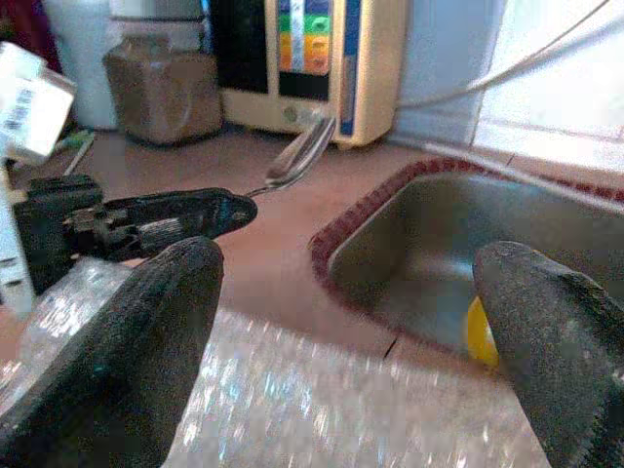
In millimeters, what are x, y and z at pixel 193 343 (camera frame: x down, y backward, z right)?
(24, -80, -24)

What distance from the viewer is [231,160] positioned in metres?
0.472

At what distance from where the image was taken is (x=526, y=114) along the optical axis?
50.1 cm

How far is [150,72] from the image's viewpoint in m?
0.450

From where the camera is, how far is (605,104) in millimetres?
456

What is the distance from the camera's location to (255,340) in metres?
0.156

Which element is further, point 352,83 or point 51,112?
point 352,83

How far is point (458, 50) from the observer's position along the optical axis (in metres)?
0.514

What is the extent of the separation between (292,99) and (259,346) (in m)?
0.383

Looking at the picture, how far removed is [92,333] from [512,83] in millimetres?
560

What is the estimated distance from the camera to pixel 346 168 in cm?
46.0

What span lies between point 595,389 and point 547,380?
0.039 ft

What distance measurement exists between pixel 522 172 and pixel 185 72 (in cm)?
41.7

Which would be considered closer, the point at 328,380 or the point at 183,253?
the point at 183,253

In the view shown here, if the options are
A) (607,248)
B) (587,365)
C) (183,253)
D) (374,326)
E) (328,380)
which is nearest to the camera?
(587,365)

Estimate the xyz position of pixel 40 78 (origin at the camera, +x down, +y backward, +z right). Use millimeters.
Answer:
(-65, -169, -117)

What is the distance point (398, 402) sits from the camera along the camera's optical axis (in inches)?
5.33

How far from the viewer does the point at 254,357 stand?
0.497ft

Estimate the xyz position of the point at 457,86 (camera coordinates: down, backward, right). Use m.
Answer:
(-0.193, -0.530, 0.199)

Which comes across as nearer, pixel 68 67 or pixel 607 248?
pixel 607 248

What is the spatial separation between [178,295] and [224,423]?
0.088 m

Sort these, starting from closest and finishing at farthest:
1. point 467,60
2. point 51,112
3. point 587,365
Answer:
point 587,365
point 51,112
point 467,60
